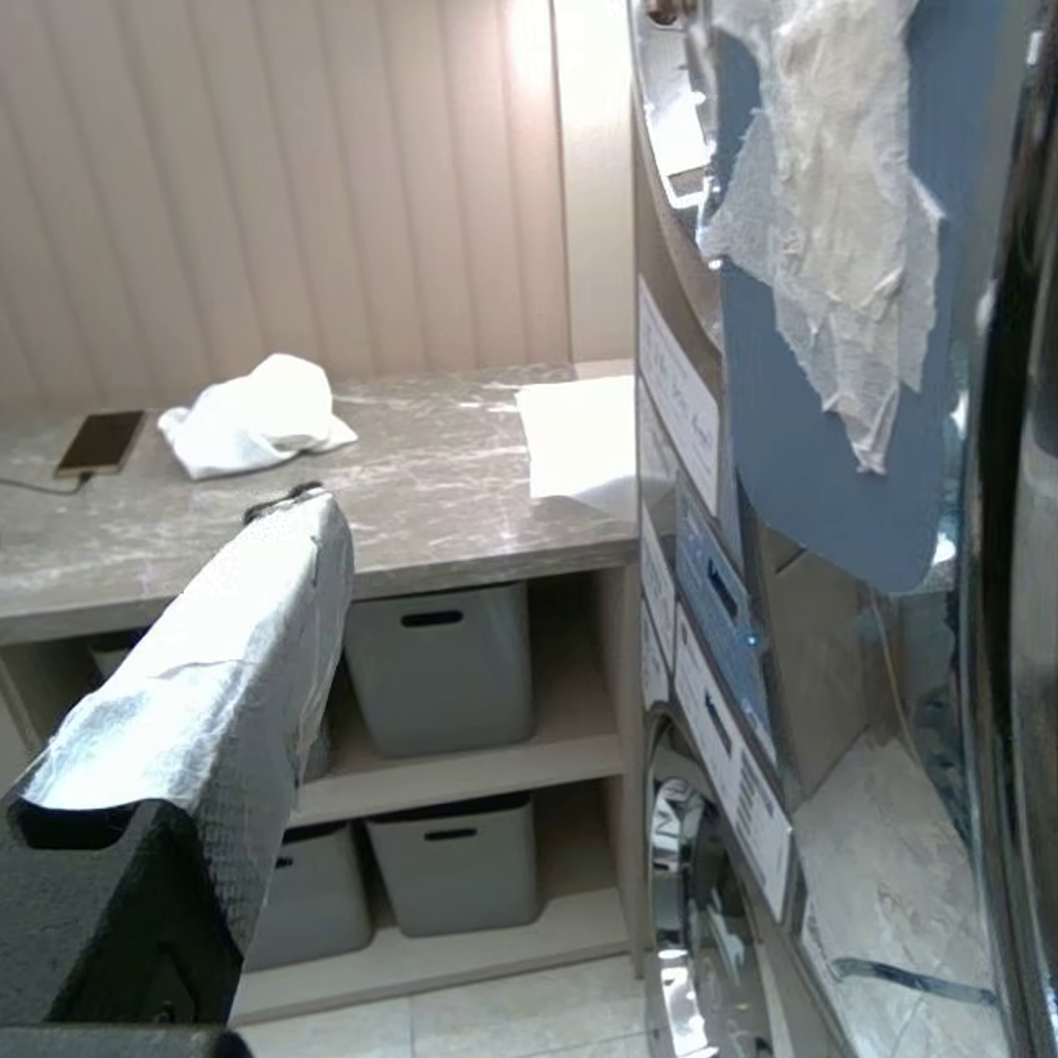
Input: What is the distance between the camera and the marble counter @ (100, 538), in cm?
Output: Approximately 124.8 cm
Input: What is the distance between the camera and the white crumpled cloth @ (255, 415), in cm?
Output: Approximately 137.4 cm
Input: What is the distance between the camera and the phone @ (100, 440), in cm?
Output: Approximately 143.9 cm
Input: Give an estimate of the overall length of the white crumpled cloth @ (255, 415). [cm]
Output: Approximately 21.2 cm
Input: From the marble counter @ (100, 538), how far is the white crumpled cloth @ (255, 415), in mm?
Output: Approximately 244 mm
